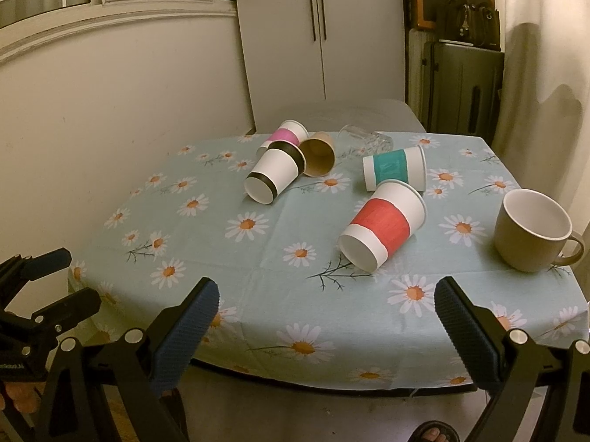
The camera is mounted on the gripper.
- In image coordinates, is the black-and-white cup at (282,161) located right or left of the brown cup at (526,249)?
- left
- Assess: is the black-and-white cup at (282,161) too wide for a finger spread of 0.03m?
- yes
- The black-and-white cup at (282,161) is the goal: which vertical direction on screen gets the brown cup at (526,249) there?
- up
